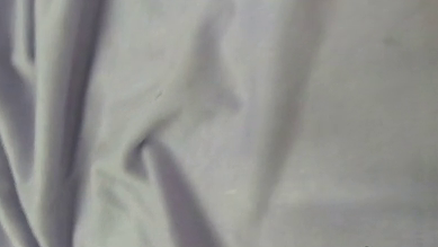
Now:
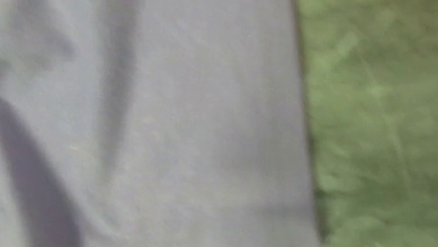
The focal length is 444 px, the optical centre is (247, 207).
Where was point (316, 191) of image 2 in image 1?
out of view
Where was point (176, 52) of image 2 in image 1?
[341, 112]
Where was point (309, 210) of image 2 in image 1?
out of view
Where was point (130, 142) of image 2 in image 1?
[284, 190]
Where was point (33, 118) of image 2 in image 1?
[191, 163]
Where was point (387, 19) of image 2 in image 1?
out of view
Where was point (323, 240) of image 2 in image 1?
out of view
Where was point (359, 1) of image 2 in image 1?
out of view
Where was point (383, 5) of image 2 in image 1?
out of view
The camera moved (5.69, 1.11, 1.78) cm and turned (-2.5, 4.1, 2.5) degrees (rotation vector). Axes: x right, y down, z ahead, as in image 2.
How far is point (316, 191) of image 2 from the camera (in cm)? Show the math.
Same point in image 1: out of view, so can't triangulate
Depth ≈ 19.1 cm
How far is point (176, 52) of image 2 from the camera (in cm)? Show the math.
Same point in image 1: (341, 112)
Lens distortion: small
With the camera's turn undone = (341, 112) rotated by (2.5, -4.1, -2.5) degrees = (304, 89)
Disparity in x = 304 − 176 = 128 px
Pixels from centre = 304 − 247 = 57 px
Depth = (focal length × move right − pixels from centre × move ahead) ÷ disparity = (444 × 5.69 − 57 × 1.78) ÷ 128 = (2526.36 − 101.46) ÷ 128 = 2424.9 ÷ 128 = 18.9 cm
